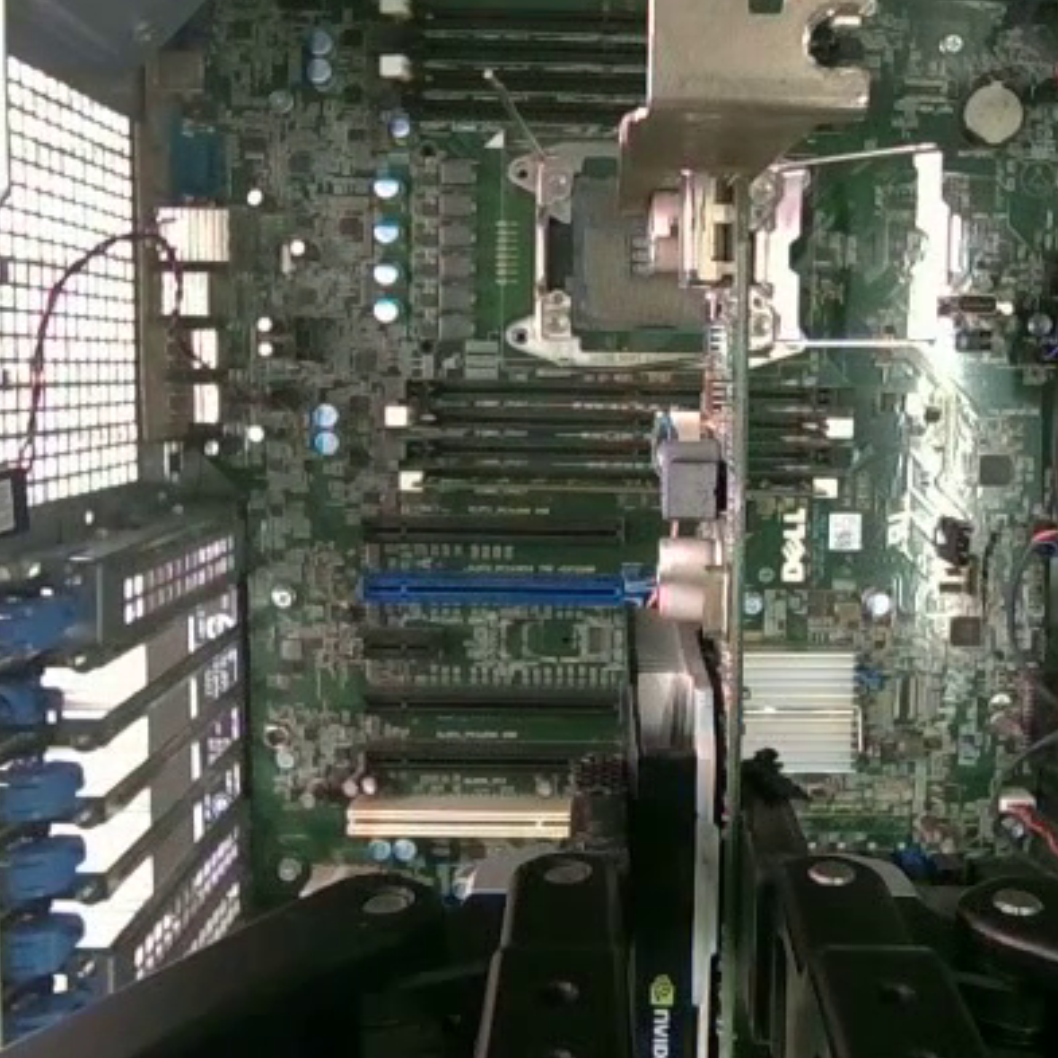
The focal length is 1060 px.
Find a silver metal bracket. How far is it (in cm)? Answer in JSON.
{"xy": [738, 90], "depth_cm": 11.3}
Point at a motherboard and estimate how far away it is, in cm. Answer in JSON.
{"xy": [453, 372], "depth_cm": 36.6}
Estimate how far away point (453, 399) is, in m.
0.364
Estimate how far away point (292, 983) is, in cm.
8.6
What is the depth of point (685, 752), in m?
0.136
